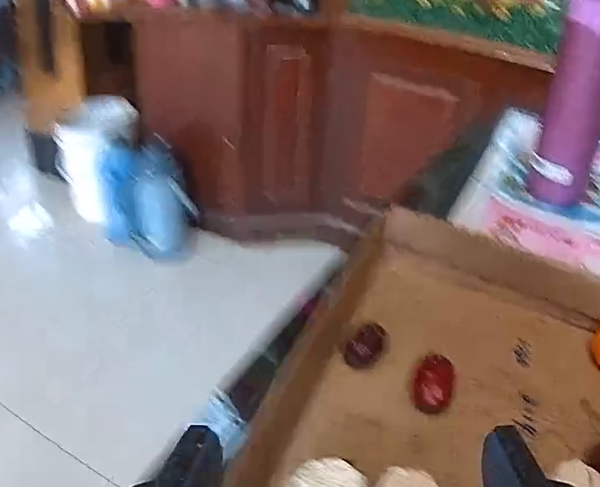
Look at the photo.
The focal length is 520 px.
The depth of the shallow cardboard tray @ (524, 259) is thirty centimetres.
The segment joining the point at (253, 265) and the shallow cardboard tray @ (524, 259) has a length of one hundred thirty-five centimetres.
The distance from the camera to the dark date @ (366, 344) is twenty-five centimetres.
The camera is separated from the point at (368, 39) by one hundred thirty-two centimetres.
